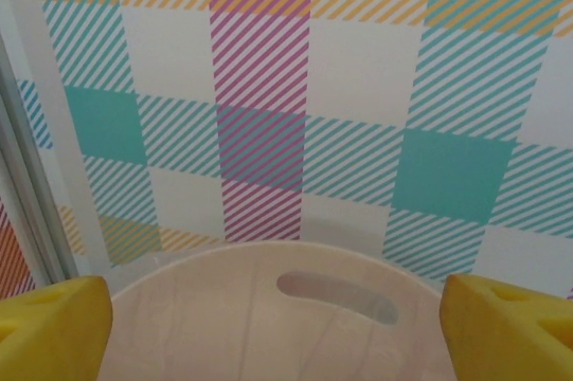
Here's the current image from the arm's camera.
Input: In the direction the gripper is pointing, how far off is the slot handle at (337,295)? Give it in cm.
Output: 15.8 cm from the fingertips.
Input: Measure the sideways offset of the slot handle at (337,295) from the jaws. Give it in cm.
Output: About 4.8 cm to the right, I think.
